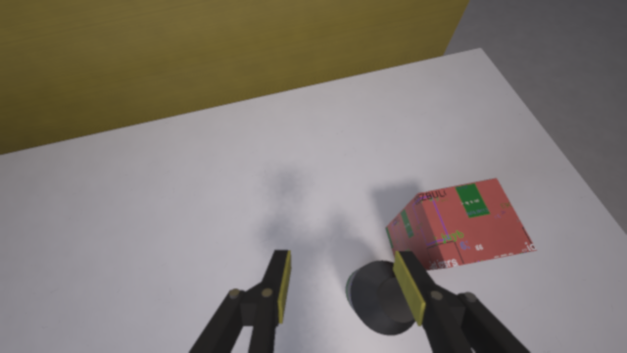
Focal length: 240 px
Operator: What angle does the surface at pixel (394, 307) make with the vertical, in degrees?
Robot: 90
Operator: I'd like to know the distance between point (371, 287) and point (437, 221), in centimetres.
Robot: 8.4
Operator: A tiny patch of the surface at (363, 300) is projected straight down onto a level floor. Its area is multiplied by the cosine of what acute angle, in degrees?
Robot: 61
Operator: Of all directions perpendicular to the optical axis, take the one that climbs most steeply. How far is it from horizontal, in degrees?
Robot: 25
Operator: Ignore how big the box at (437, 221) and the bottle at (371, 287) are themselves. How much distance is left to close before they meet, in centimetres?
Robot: 1.9
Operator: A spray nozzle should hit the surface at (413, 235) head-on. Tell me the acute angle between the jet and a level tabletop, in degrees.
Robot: 0
